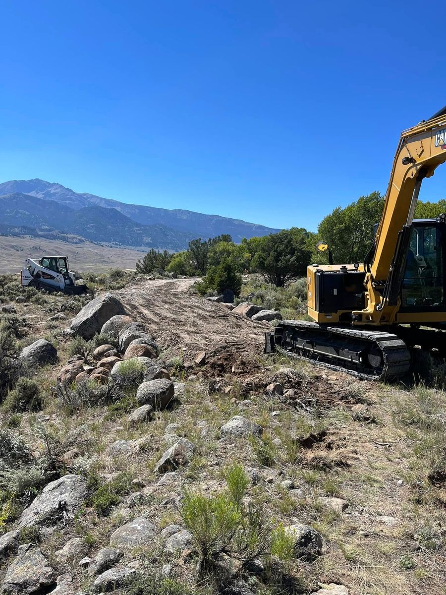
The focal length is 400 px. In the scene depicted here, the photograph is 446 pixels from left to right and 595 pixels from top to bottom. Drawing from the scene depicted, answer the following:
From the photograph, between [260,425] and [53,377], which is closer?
[260,425]

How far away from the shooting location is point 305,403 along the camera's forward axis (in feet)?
23.4

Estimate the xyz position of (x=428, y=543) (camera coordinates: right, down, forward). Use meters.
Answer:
(1.79, 2.14, 3.46)

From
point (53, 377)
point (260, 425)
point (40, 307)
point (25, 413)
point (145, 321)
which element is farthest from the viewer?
point (40, 307)

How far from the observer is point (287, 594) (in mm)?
2963

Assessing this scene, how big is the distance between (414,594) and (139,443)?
3677 mm

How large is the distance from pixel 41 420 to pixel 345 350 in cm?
619

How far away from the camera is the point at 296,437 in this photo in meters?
5.57

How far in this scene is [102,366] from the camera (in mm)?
9375

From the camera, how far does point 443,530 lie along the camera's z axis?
142 inches

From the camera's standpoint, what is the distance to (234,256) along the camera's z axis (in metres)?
39.6

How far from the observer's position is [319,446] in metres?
5.45

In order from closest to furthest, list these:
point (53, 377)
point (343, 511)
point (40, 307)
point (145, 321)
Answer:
point (343, 511)
point (53, 377)
point (145, 321)
point (40, 307)

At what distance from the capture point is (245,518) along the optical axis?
368 centimetres

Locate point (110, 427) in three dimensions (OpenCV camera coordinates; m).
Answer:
(-1.84, 2.12, 6.48)

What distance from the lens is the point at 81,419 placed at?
22.5ft

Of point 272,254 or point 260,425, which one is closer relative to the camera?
point 260,425

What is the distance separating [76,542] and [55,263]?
23984 mm

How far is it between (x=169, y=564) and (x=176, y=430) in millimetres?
2787

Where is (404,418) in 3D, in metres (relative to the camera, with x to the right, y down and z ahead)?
(2.77, 1.85, 6.03)

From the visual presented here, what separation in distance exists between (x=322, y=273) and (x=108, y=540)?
23.3 ft

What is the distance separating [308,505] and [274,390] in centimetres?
350

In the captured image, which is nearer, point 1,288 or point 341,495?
point 341,495
